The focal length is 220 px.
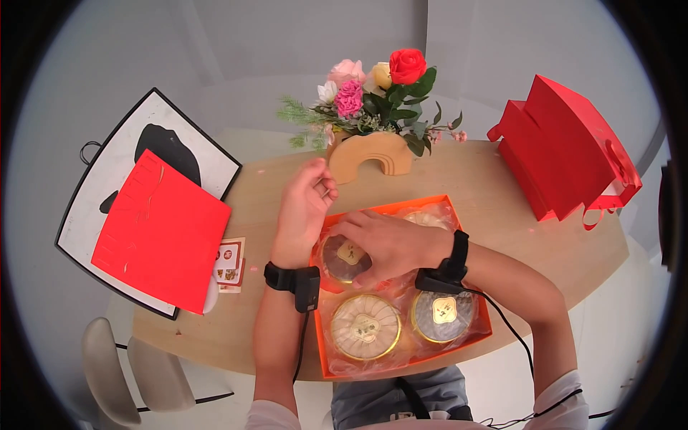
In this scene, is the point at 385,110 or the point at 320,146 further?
the point at 320,146

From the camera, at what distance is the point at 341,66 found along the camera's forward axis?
37.6cm

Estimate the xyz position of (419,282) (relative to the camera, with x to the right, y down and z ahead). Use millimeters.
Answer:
(113, 95, 296)

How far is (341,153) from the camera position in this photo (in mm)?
456

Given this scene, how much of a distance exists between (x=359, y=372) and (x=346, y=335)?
0.066 meters

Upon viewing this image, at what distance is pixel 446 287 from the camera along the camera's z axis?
278 millimetres

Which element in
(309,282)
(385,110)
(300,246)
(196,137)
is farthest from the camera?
(196,137)

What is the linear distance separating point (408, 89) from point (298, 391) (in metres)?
2.231

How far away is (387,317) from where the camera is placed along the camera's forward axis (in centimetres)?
32.0

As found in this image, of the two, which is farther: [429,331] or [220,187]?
[220,187]

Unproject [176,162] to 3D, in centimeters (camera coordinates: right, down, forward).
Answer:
(-43.5, -14.4, 44.9)

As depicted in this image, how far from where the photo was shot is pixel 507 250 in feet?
1.275

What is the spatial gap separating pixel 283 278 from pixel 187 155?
451 millimetres

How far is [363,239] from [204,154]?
0.504m

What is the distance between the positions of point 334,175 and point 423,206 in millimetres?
213

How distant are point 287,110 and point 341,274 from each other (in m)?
0.320

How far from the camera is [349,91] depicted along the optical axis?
329mm

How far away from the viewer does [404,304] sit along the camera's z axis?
33.9 cm

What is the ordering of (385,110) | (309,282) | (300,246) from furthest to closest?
(385,110), (300,246), (309,282)

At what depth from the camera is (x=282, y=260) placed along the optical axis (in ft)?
0.999

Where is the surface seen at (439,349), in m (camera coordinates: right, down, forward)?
(0.162, 0.219, 0.287)

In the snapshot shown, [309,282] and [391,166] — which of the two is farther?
[391,166]

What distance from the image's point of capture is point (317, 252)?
1.285 ft
